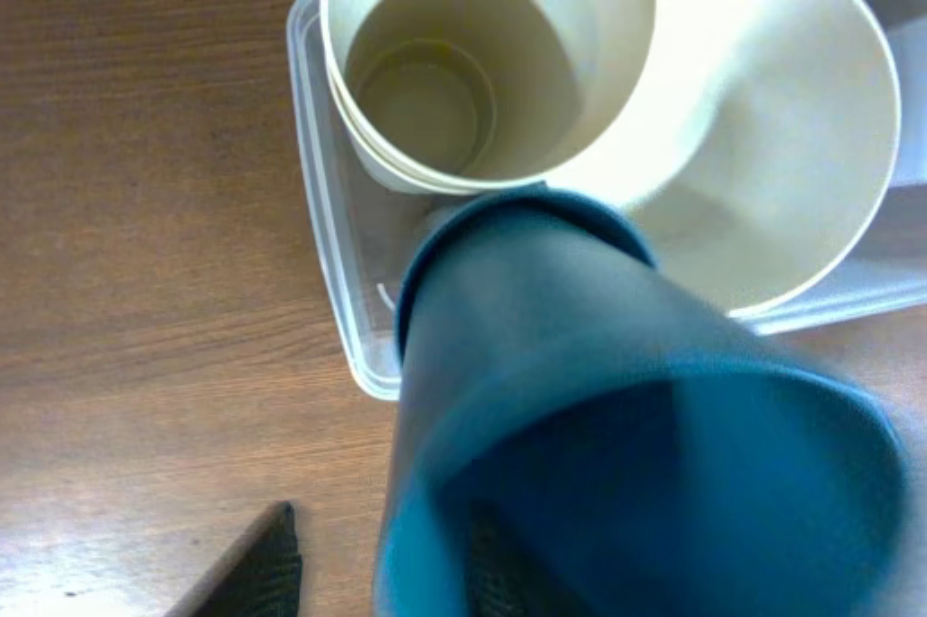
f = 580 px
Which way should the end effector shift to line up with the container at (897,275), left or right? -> right
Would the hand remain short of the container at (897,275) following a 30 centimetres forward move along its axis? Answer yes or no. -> no
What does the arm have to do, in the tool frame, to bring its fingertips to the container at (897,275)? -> 25.7 centimetres to the right, 3.3 centimetres down and 20.1 centimetres forward
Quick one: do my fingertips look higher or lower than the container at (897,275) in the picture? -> lower
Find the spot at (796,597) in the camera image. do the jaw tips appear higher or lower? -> higher
